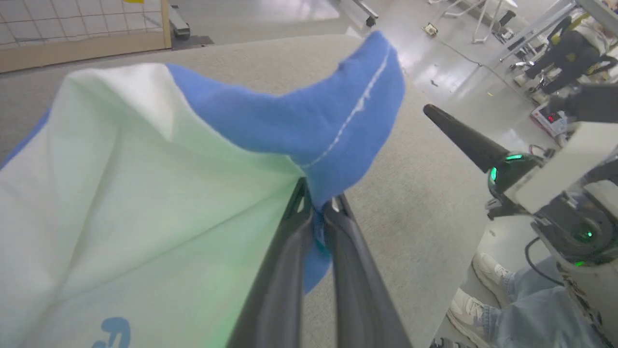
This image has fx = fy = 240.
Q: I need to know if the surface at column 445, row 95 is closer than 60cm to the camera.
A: no
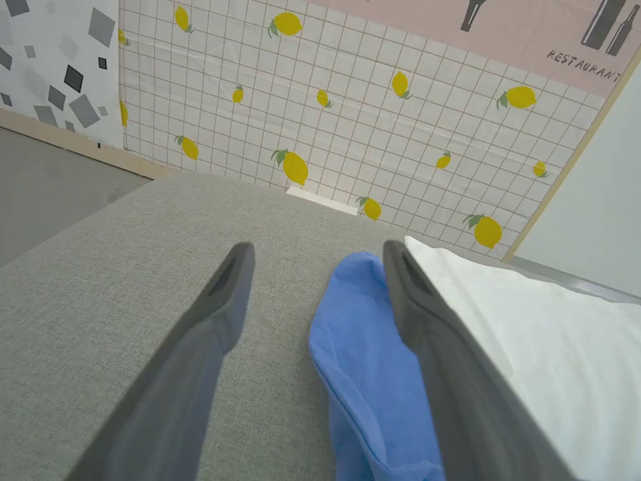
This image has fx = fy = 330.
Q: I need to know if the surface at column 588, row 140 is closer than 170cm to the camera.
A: yes
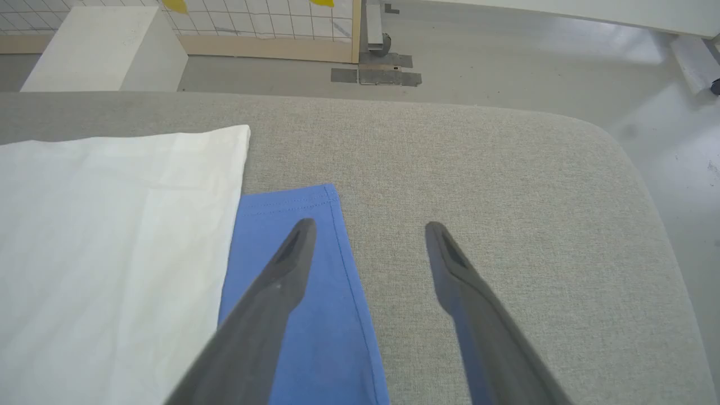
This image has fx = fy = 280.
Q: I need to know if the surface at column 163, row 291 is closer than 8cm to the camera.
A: no
